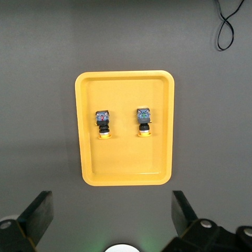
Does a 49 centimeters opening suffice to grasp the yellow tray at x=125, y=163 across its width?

Yes

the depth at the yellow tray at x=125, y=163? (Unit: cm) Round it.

~62 centimeters

